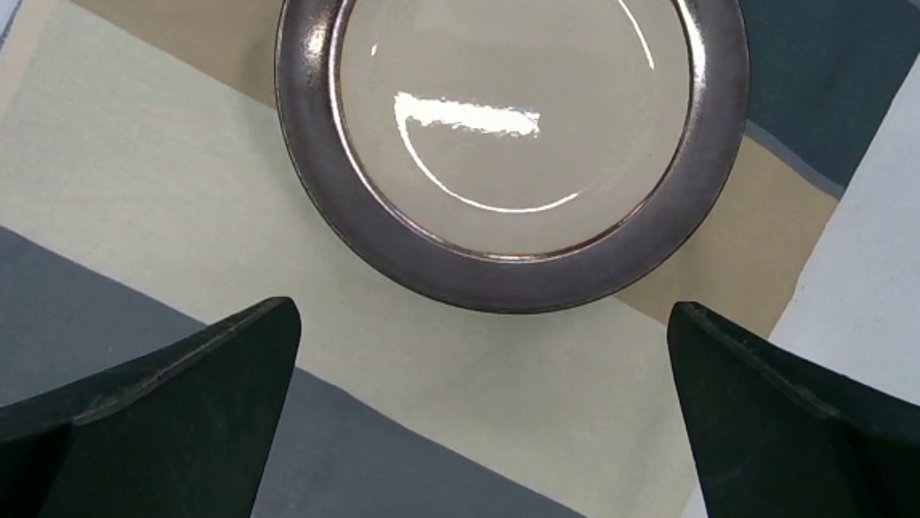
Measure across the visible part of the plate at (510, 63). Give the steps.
Real size ≈ 22.3 cm
Edge pixels: (276, 79), (747, 79)
Size in pixels = 747 − 276 = 471 px
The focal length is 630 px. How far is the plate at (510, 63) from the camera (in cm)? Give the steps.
Depth = focal length × real size ÷ size in pixels = 630 × 22.3 ÷ 471 = 29.8 cm
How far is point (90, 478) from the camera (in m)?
0.076
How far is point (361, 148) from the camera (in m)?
0.300
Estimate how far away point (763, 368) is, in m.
0.099
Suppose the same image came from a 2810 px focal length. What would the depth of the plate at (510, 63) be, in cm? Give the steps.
Depth = focal length × real size ÷ size in pixels = 2810 × 22.3 ÷ 471 = 133.0 cm
